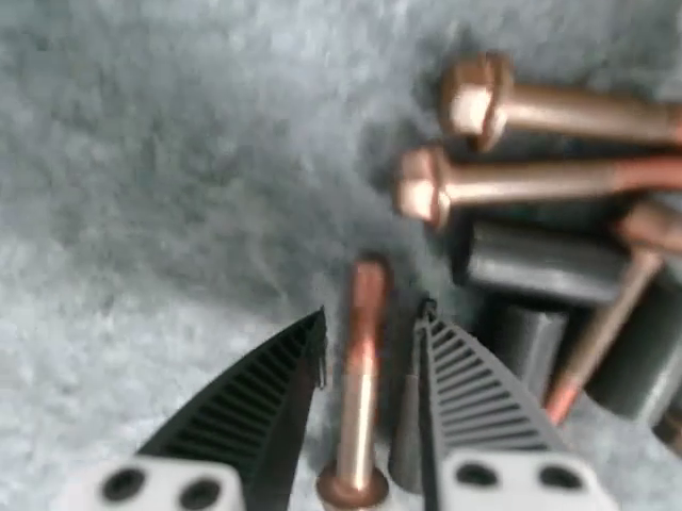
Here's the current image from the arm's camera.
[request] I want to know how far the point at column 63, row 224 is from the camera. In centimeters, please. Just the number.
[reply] 12.1
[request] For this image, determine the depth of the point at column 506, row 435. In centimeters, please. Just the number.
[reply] 8.4
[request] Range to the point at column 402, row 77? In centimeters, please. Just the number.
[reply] 11.1
